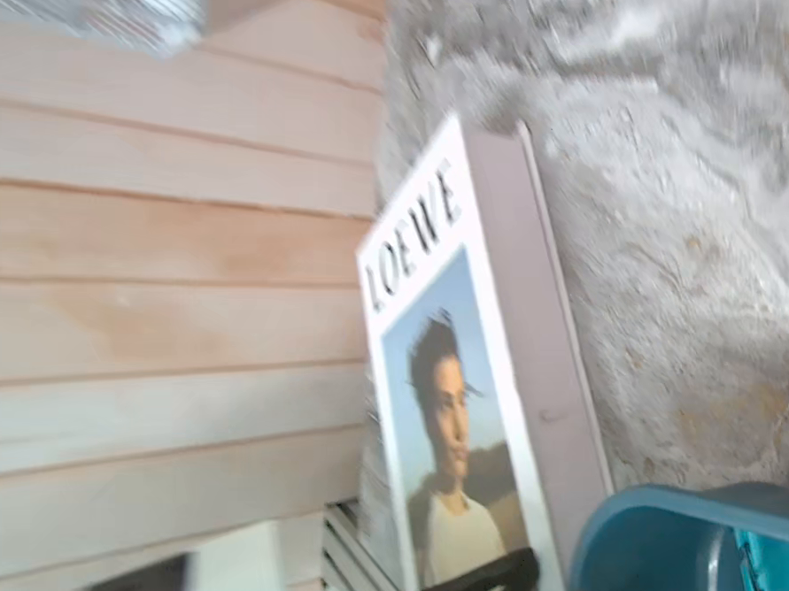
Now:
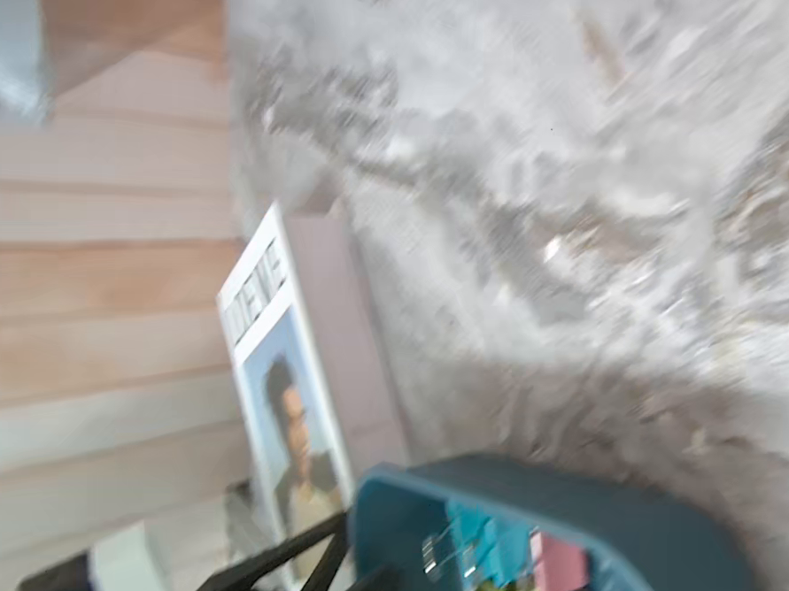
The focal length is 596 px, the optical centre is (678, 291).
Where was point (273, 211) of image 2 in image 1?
[449, 127]
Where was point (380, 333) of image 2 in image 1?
[577, 289]
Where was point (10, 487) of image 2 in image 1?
[99, 480]
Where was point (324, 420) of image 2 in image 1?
[501, 397]
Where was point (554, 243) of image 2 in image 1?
out of view
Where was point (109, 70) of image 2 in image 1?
[263, 6]
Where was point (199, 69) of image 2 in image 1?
[354, 18]
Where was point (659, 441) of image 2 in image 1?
out of view
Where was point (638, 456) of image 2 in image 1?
out of view
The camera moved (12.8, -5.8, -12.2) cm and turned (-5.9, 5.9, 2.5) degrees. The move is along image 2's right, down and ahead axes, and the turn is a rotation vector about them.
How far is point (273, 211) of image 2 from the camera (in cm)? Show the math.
Match in image 1: (449, 127)
Lens distortion: small, but non-square pixels can throw off triangulation
Depth: about 42.0 cm
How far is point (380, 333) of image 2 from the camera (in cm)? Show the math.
Match in image 1: (577, 289)
Lens distortion: small
Without the rotation = (577, 289) rotated by (5.9, -5.9, -2.5) degrees = (510, 233)
Parallax in x = 510 - 380 = 130 px
Pixels from centre = 510 - 678 = -168 px
Depth = (focal length * move right - pixels from centre * move ahead) / parallax = (596 * 12.8 - (-168) * (-12.2)) / 130 = (7628.8 - 2049.6) / 130 = 5579.2 / 130 = 42.9 cm
